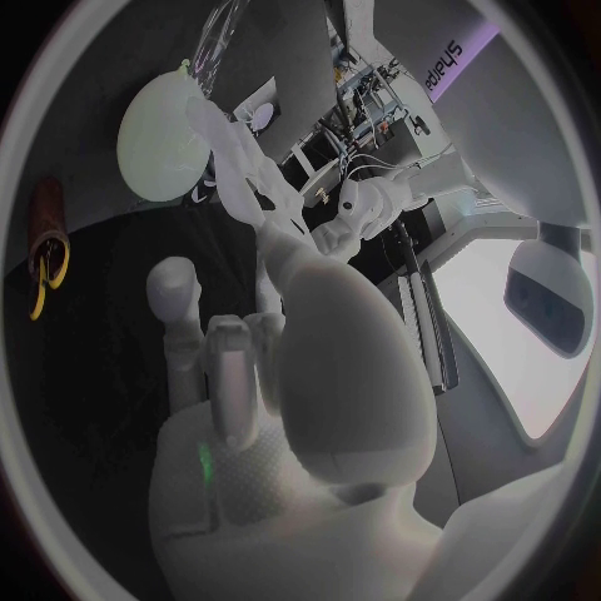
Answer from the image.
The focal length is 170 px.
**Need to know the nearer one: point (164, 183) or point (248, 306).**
point (164, 183)

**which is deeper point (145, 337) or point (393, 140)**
point (393, 140)

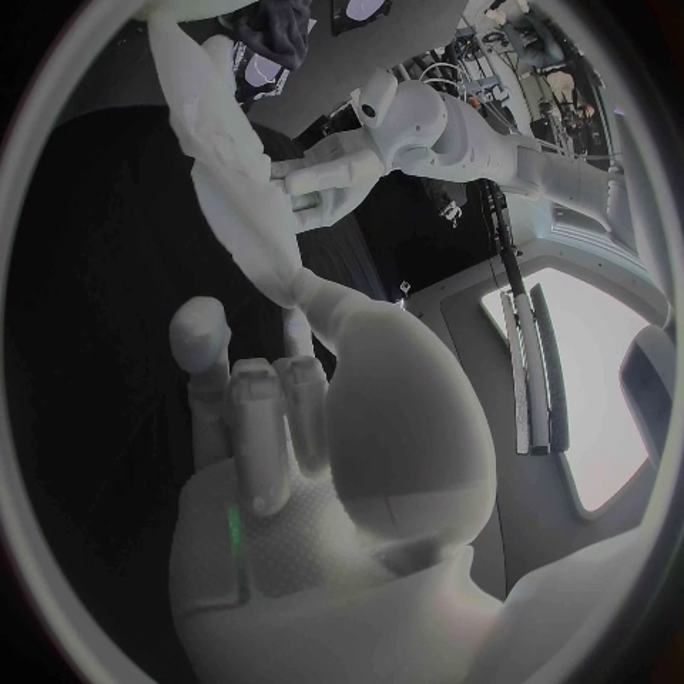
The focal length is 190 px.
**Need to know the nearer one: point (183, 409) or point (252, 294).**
point (183, 409)

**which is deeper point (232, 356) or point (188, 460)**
point (232, 356)

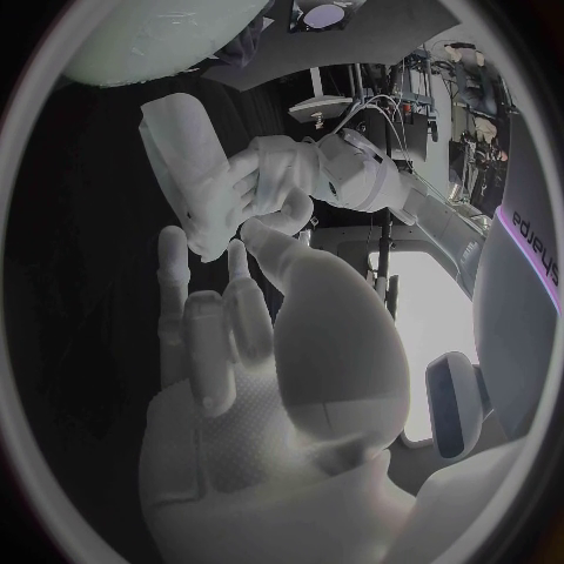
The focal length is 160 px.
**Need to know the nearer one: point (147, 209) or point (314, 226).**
point (147, 209)

